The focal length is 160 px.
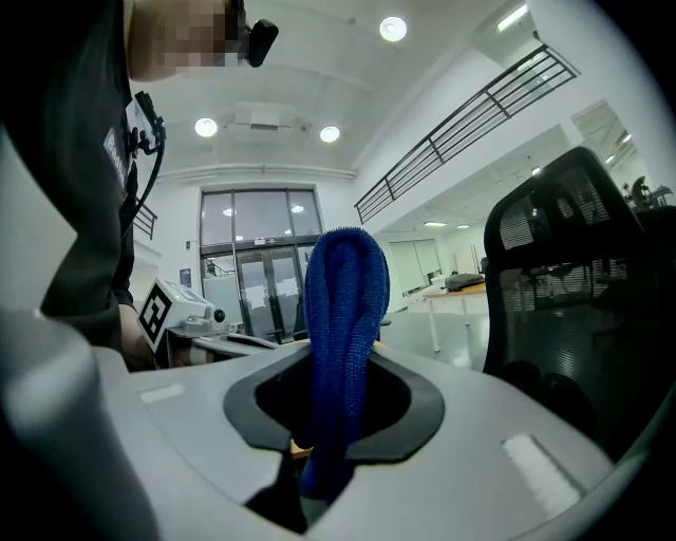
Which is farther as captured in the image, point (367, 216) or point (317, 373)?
point (367, 216)

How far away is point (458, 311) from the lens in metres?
2.984

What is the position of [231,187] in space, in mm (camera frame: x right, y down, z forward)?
(-3153, -2257, 4000)

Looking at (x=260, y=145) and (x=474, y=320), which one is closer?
(x=474, y=320)

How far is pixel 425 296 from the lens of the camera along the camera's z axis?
71.12 inches

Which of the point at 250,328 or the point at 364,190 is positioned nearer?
the point at 250,328

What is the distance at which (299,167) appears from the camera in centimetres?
432.5

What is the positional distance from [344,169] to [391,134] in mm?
2055

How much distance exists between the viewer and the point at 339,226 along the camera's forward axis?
16.268 ft

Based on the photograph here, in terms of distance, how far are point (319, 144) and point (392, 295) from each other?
525.1cm

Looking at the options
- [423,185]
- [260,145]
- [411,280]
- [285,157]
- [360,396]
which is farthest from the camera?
[411,280]

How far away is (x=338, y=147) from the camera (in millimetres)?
4207

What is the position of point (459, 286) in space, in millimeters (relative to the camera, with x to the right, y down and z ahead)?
(1328, 258, 1475)

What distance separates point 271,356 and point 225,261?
4696 millimetres

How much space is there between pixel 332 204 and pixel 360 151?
196.9 cm

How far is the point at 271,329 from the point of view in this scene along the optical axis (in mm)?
3796

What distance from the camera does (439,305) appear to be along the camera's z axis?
3916 mm

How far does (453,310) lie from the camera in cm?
318.4

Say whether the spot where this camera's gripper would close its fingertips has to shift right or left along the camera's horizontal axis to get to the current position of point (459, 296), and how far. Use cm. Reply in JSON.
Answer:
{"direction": "right", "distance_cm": 125.9}

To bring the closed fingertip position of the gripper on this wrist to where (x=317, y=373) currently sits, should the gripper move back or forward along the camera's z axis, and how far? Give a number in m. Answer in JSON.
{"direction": "back", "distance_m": 0.028}

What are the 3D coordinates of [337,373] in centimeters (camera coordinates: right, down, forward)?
(0.0, 6.0, 7.6)

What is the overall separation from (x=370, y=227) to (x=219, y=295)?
15.306 feet

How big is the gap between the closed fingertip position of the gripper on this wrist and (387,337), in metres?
3.125

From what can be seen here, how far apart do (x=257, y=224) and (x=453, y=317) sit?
211.23 inches

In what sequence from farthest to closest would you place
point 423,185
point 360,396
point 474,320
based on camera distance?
point 423,185
point 474,320
point 360,396

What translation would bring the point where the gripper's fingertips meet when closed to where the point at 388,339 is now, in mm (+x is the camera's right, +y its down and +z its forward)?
(922, 1331, 2543)

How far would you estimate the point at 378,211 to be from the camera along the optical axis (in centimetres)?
440.4
